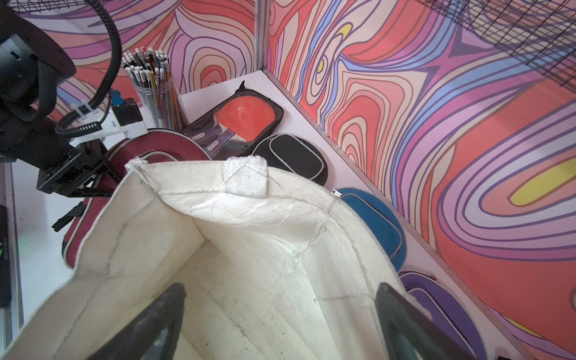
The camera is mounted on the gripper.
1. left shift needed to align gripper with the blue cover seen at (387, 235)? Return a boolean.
False
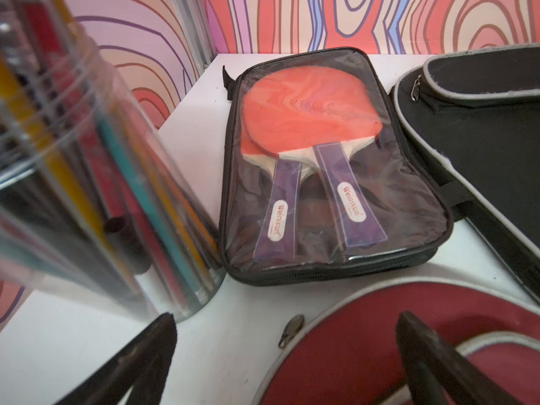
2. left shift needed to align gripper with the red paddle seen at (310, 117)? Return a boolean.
False
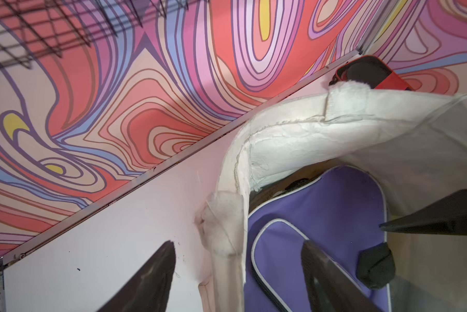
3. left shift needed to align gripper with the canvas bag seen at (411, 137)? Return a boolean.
False
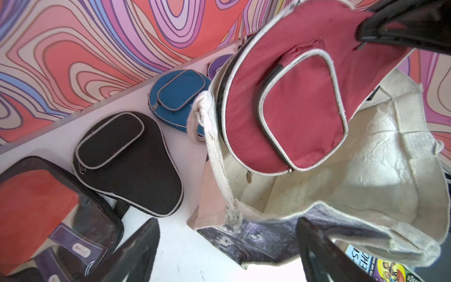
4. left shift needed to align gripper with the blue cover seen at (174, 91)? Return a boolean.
True
